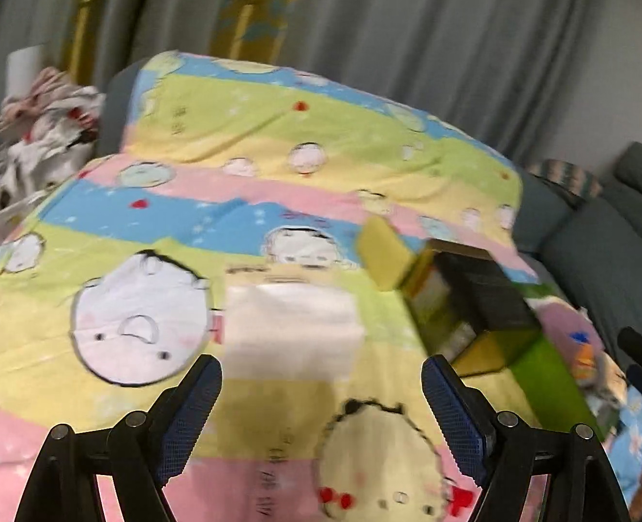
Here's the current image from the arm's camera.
Looking at this photo, would you say the cartoon bedsheet at (239, 139) is nearer to the camera than pixel (94, 196)? Answer in JSON. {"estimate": false}
Tell me the distance from the viewpoint to pixel (249, 376). In centimeters, please. Answer in JSON. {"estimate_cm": 22.9}
From where the camera stands, is pixel (246, 221) or pixel (239, 83) closer? Answer in JSON. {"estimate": "pixel (246, 221)"}
Tell me the distance from the viewpoint to pixel (131, 338). In centimeters, please. Answer in JSON. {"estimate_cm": 22.2}
What distance is pixel (148, 249) from the camera at in centimeters? Answer in JSON. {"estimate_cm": 30.0}
How much distance separates the camera from pixel (377, 174) in centimeters? Answer in JSON. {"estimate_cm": 61.1}
how far between pixel (148, 249) and the cartoon bedsheet at (239, 139)
In centimeters, please. Answer in JSON. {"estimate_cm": 31.9}
Calculate the distance from pixel (239, 83) to pixel (246, 221). In centimeters, please. Answer in JSON. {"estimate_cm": 31.4}
